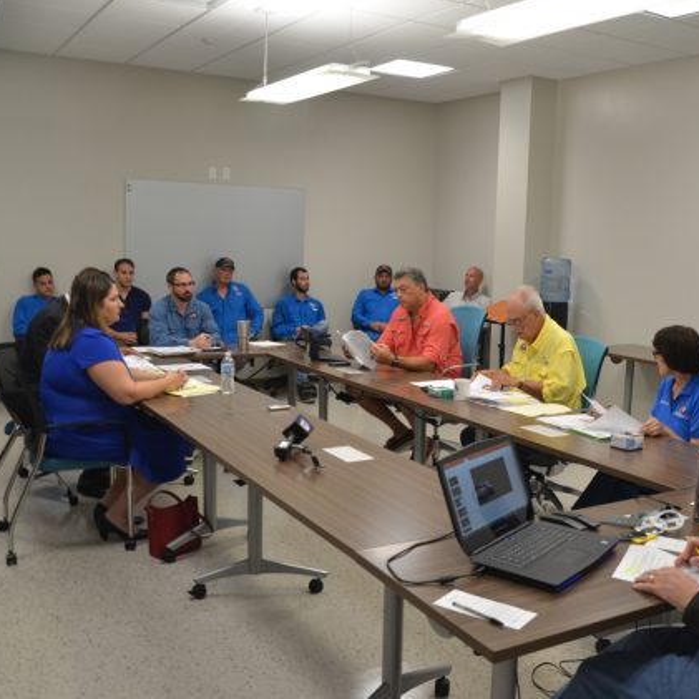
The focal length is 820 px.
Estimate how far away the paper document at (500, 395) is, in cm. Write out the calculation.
Edges: (469, 383), (538, 401)
True size across the line of sight ≈ 34.5 cm
Size in the image = √((538 − 469)² + (401 − 383)²) = 71 px
Distance from the camera = focal length × true size ÷ size in the image = 820 × 34.5 ÷ 71 = 398.5 cm
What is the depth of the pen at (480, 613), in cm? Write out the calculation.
Edges: (451, 602), (504, 625)
True size across the line of sight ≈ 11.7 cm
Size in the image = √((504 − 451)² + (625 − 602)²) = 58 px
Distance from the camera = focal length × true size ÷ size in the image = 820 × 11.7 ÷ 58 = 165.4 cm
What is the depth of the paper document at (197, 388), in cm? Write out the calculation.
Edges: (168, 393), (220, 386)
True size across the line of sight ≈ 25.5 cm
Size in the image = √((220 − 168)² + (393 − 386)²) = 52 px
Distance from the camera = focal length × true size ÷ size in the image = 820 × 25.5 ÷ 52 = 402.1 cm
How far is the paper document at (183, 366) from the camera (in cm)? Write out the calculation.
Edges: (158, 366), (209, 366)
True size across the line of sight ≈ 29.7 cm
Size in the image = 209 − 158 = 51 px
Distance from the camera = focal length × true size ÷ size in the image = 820 × 29.7 ÷ 51 = 477.5 cm
